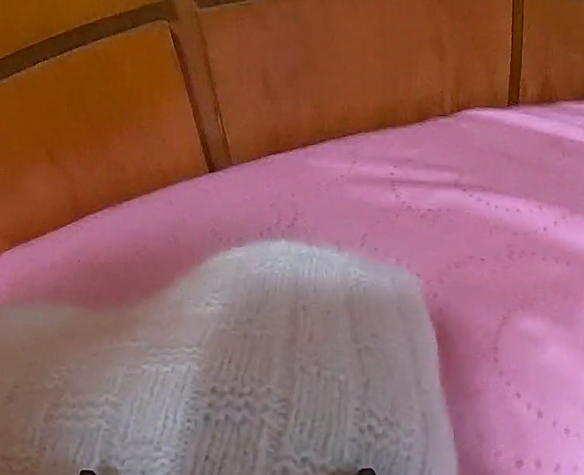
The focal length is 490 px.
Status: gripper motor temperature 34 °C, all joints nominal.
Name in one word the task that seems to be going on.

Folding

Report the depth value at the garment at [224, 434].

11.8 cm.

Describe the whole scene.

A white knitted item with a textured pattern lies on a pink sheet-like surface marked with dotted curves. Behind it is an orange-brown wooden panelled surface. Two small dark tips, likely from the gripper, show at the bottom edge.

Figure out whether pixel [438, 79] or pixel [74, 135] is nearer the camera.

Pixel [74, 135].

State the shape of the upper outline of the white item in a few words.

Rounded hump

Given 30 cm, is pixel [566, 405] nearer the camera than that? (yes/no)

Yes.

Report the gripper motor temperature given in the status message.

The gripper motor temperature is 34 °C.

